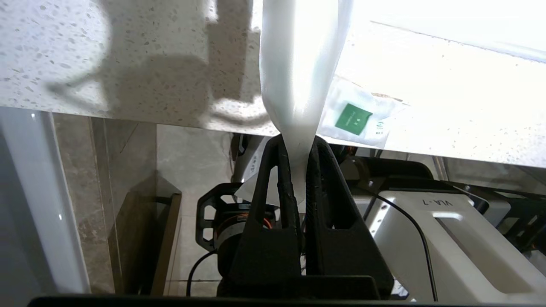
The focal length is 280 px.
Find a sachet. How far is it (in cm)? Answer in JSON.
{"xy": [363, 117], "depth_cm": 27.5}
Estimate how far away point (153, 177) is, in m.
1.136
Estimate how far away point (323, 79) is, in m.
0.108
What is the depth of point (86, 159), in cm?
54.3
